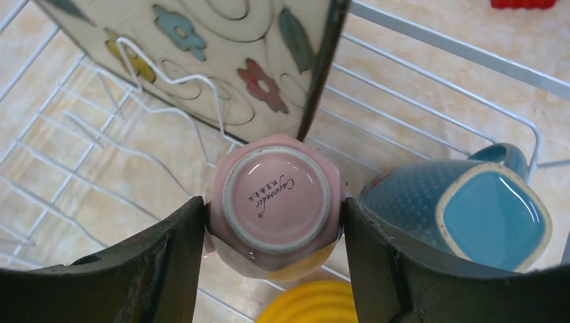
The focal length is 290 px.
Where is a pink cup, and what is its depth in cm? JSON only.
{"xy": [273, 196], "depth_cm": 12.5}
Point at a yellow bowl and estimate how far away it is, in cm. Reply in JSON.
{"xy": [319, 301], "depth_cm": 20.4}
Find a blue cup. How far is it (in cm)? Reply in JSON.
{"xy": [464, 204], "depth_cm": 13.5}
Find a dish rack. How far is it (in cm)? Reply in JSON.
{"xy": [78, 128], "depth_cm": 27.7}
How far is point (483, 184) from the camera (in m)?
0.137
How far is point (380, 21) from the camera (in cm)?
30.0
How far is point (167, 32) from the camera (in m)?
0.174
